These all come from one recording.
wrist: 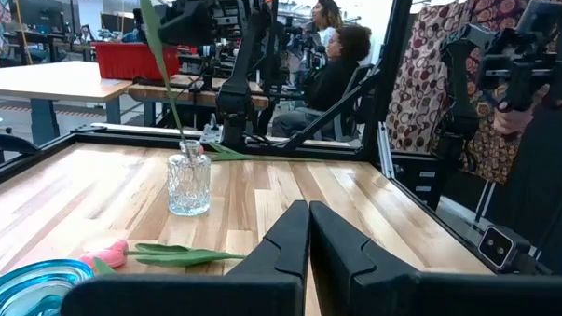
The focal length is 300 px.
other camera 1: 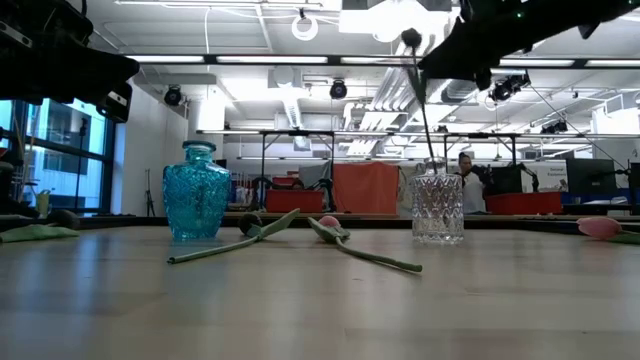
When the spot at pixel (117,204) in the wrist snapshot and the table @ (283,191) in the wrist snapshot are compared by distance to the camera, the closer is the spot at pixel (117,204) in the wrist snapshot.
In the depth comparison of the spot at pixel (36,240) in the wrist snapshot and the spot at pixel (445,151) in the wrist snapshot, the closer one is the spot at pixel (36,240) in the wrist snapshot.
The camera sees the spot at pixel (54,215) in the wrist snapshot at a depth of 424 mm.
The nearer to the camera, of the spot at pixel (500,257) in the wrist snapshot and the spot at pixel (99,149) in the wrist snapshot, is the spot at pixel (500,257) in the wrist snapshot.
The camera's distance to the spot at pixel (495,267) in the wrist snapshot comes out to 410 mm.
